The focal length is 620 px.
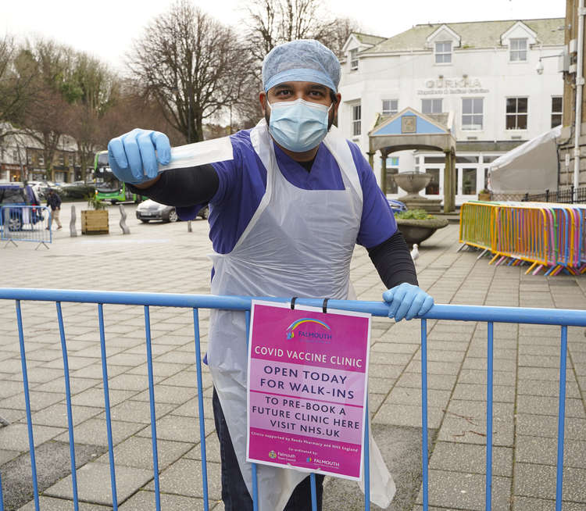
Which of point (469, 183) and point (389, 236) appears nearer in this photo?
point (389, 236)

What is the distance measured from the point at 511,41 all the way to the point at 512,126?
475cm

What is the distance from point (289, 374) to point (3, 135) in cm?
3465

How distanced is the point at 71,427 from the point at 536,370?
374 centimetres

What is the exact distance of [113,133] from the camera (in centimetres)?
5312

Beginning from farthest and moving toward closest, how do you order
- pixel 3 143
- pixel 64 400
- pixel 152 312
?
1. pixel 3 143
2. pixel 152 312
3. pixel 64 400

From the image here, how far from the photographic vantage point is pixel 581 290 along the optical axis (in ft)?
28.1

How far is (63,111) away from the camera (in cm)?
5159

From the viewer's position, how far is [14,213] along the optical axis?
742 inches

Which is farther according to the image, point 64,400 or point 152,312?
point 152,312

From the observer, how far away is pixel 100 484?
3.16m

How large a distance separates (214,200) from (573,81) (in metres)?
19.7

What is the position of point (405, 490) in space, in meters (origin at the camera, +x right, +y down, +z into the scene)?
(0.55, 1.14, 3.03)

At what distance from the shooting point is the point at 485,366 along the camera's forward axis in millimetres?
5035

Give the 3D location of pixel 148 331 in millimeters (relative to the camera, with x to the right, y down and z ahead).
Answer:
(-526, 278, 2275)

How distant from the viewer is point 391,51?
36.5m

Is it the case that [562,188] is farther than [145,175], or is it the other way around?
[562,188]

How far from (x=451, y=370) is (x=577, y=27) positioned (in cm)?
1710

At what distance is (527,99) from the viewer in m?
34.6

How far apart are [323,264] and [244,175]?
0.40 m

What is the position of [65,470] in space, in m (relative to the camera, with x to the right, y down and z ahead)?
(-1.20, 1.14, 3.29)

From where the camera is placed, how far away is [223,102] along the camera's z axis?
42.7 metres

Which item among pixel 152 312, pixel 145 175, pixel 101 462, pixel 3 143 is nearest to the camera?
pixel 145 175
